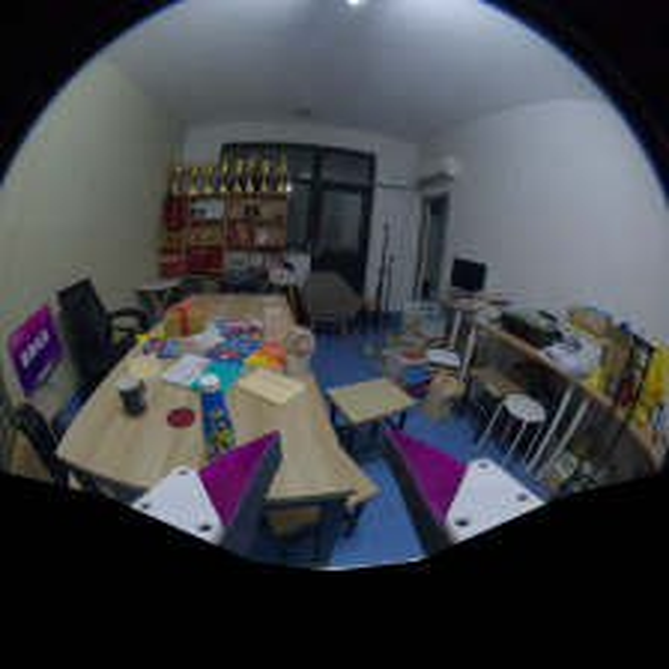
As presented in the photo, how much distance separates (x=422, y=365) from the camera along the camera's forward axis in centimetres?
212.6

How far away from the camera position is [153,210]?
2402 millimetres

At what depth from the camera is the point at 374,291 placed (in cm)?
406.7

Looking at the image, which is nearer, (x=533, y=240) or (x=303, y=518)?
(x=303, y=518)

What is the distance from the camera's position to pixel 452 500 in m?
0.072

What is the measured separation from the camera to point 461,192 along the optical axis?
8.369 feet

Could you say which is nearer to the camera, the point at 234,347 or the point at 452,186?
the point at 234,347

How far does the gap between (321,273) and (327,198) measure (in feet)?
3.836

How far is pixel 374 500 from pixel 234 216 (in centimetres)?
338.5

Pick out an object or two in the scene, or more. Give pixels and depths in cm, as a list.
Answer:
- table (180, 404): 65.7 cm

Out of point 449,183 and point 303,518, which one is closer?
point 303,518

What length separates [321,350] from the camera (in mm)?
2974

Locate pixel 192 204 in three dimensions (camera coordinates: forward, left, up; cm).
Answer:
(280.4, 193.3, 173.0)

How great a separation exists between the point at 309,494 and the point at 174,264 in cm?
349.6

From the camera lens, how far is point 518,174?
157.0cm

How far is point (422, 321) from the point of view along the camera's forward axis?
2402 mm

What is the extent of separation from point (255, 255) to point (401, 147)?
112.62 inches

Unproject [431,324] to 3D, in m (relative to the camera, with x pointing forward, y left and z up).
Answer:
(2.368, -0.906, 0.086)
